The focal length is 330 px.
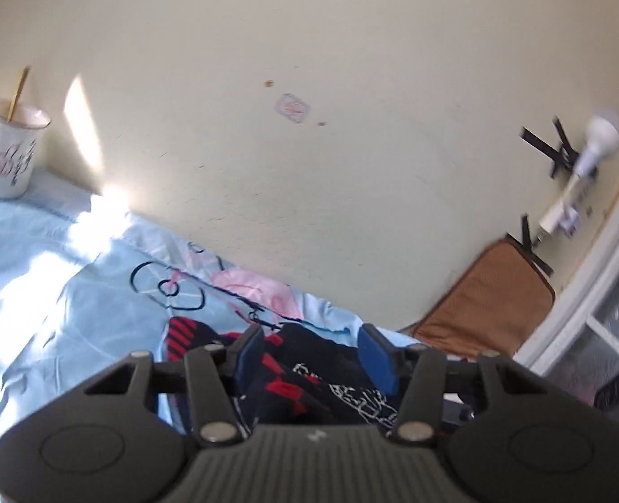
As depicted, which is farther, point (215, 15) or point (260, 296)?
point (260, 296)

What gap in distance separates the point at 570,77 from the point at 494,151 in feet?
0.83

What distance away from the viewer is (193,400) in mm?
70

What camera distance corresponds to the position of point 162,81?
305 millimetres

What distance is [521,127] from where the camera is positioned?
42.1 cm

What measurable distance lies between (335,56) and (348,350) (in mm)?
343

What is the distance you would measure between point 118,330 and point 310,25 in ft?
1.16

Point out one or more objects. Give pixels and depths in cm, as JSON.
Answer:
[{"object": "blue sheet", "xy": [40, 287], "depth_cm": 18.9}]

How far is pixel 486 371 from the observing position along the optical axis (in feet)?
0.24

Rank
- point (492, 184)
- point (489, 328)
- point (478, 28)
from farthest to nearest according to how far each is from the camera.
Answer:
point (489, 328) > point (492, 184) > point (478, 28)

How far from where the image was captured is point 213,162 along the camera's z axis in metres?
0.36

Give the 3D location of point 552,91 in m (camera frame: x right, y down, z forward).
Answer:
(0.409, -0.272, 0.403)

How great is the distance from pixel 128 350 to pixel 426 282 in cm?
43.9

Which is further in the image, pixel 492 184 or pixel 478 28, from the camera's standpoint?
pixel 492 184

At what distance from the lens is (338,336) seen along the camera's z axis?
421mm

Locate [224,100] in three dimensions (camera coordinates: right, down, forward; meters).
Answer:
(-0.094, -0.165, 0.332)

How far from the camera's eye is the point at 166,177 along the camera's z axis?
0.36 metres

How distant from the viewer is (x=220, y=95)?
1.077 ft
